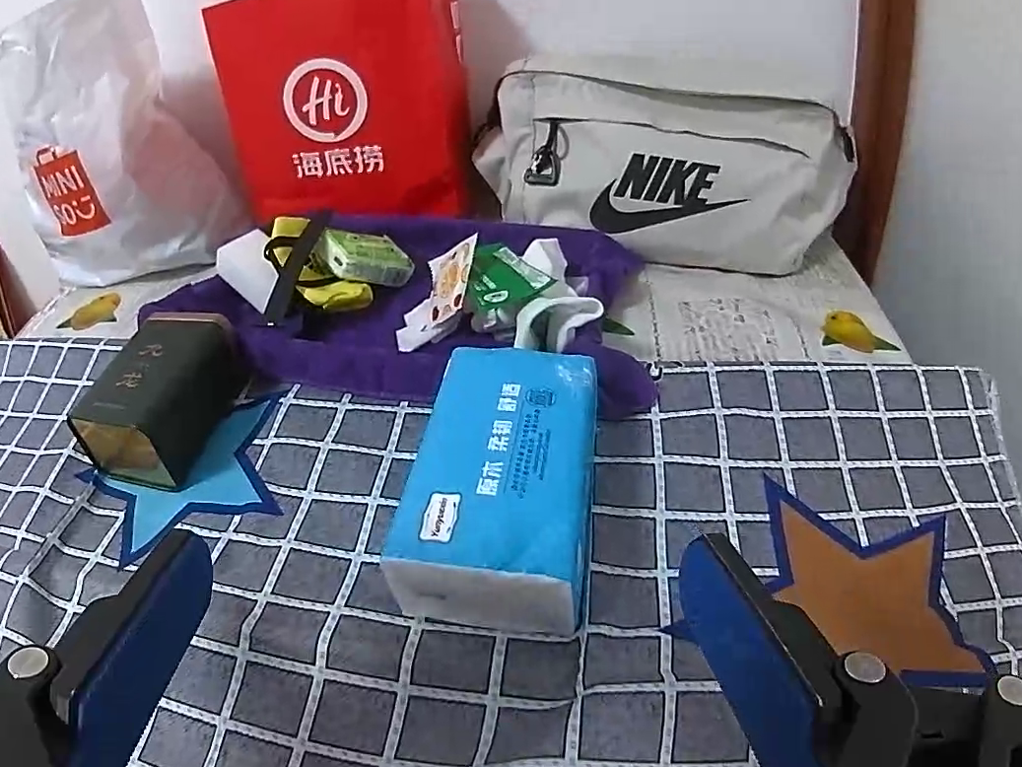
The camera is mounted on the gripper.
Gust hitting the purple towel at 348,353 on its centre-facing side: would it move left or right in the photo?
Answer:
left
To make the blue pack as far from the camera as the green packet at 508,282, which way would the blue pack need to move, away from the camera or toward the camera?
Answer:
away from the camera
